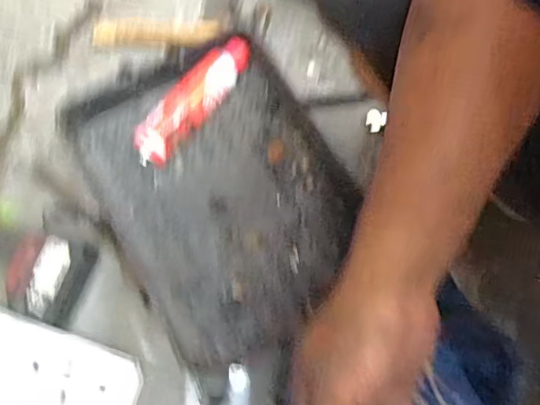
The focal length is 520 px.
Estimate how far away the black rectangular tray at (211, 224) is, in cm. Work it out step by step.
Edge pixels: (147, 69), (290, 338)
Real span ≈ 39.5 cm
Apparent span = √((290 - 147)² + (338 - 69)²) = 305 px
Depth = focal length × real span / apparent span = 520 × 39.5 / 305 = 67.3 cm
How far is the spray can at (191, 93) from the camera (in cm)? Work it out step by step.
Edge pixels: (247, 39), (139, 155)
Real span ≈ 21.2 cm
Apparent span = √((247 - 139)² + (155 - 39)²) = 158 px
Depth = focal length × real span / apparent span = 520 × 21.2 / 158 = 69.8 cm
